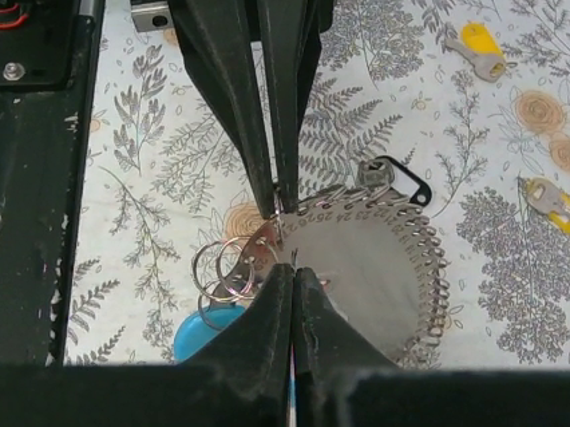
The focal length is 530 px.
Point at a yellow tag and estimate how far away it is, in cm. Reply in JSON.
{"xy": [477, 38], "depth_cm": 42.2}
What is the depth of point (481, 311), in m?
0.331
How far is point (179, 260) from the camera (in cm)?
33.1
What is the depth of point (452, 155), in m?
0.376
